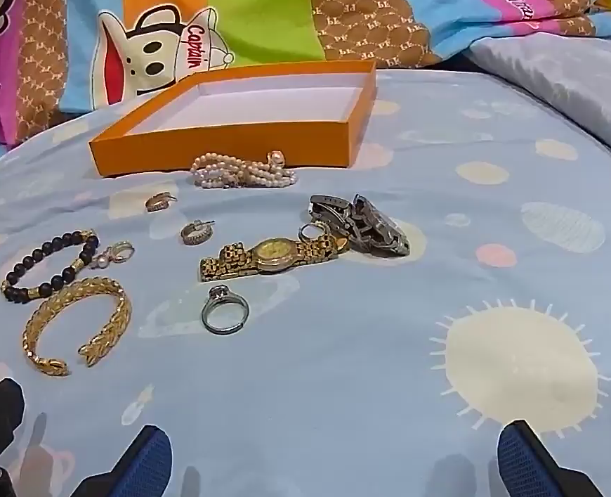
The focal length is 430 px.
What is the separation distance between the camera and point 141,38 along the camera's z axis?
1.799ft

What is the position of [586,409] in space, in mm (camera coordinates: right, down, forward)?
(100, 54, 123)

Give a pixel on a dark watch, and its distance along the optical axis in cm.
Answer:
(369,228), 20.7 cm

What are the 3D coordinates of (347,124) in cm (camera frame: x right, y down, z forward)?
(2.6, -7.9, 26.7)

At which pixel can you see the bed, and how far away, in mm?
(510, 291), 174 mm

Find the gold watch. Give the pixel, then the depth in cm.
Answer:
(274, 256), 20.6 cm

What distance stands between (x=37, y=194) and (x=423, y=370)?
34.9 cm

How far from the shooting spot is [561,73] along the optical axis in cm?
38.1

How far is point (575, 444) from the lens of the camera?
113mm

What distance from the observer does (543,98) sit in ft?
1.266

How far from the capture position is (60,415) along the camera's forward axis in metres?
0.147

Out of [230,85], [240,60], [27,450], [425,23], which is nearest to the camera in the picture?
[27,450]

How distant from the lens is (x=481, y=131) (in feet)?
1.073

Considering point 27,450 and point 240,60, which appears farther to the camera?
point 240,60

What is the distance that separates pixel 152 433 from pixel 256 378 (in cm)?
5.7

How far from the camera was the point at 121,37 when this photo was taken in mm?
541

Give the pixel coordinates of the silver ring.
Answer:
(225,310)

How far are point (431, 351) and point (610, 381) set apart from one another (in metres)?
0.073

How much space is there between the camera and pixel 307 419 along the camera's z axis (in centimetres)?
13.7

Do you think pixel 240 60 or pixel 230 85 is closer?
pixel 230 85

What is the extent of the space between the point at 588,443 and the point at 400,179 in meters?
0.188
